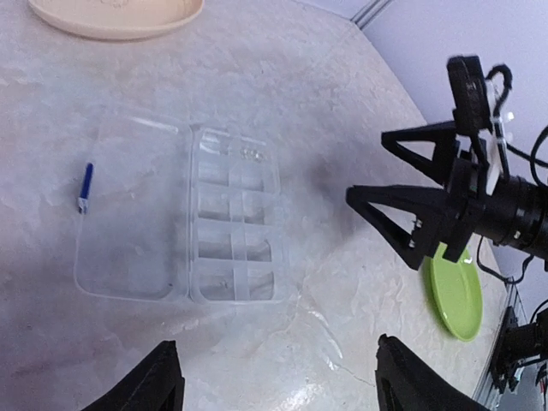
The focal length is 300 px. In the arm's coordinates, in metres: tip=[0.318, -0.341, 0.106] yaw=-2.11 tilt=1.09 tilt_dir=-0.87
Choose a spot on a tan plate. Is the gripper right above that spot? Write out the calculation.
Tan plate: pixel (138, 13)
Where the gripper would land: (198, 359)
Error right in the image ≈ -0.116 m
Error up in the image ≈ 0.294 m
Image right, in the arm's axes = (cos(yaw), sin(yaw)) = (cos(-2.11), sin(-2.11)) = (-0.513, -0.858)
Image up, in the arm's axes = (-sin(yaw), cos(yaw)) = (0.858, -0.513)
Move = error right × image right + error up × image up = -0.116 × (-0.513, -0.858) + 0.294 × (0.858, -0.513) = (0.312, -0.051) m
Target = tip + move = (0.318, -0.341) + (0.312, -0.051) = (0.630, -0.392) m
Distance to move = √(0.312² + (-0.051)²) = 0.316 m
Lined up (within 0.02 m)? 0.316 ≥ 0.02, so no
